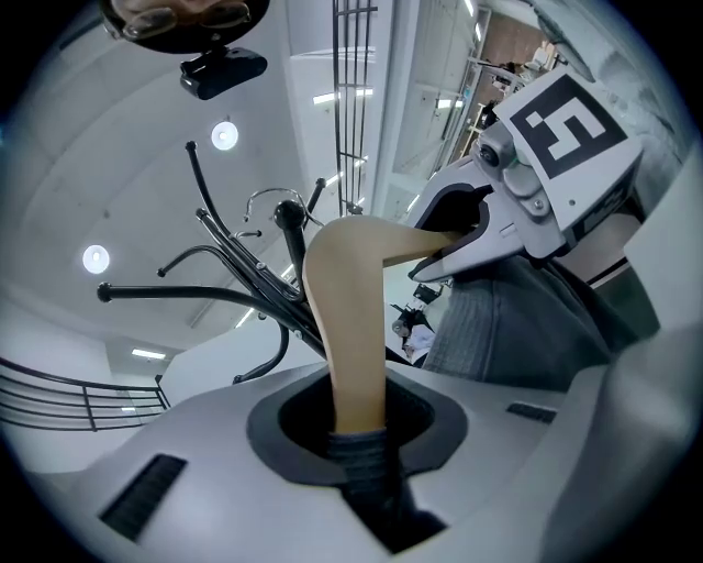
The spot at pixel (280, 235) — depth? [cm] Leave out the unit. 599.4
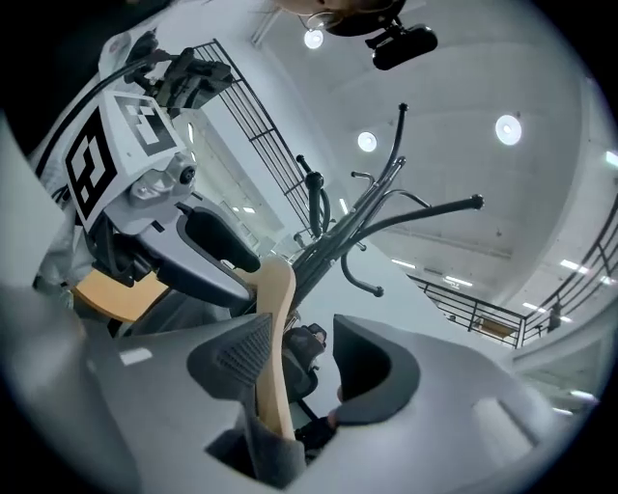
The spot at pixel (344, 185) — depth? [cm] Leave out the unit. 533.3
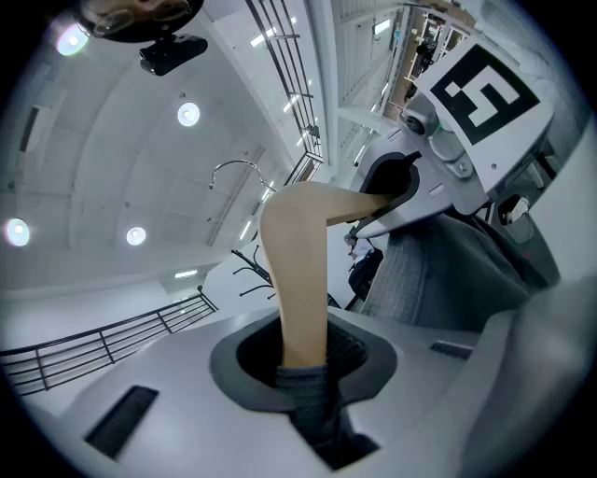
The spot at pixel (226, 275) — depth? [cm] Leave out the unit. 346.5
